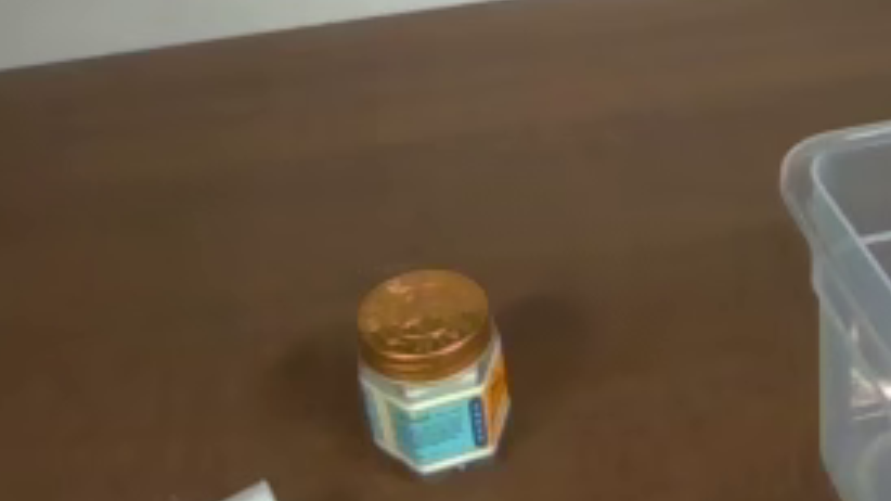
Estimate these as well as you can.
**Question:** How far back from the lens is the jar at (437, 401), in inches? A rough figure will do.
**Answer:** Somewhere near 12in.

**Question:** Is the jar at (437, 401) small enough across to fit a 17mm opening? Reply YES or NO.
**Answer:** NO

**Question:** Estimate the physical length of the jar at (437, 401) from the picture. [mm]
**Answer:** Roughly 61mm at its longest.

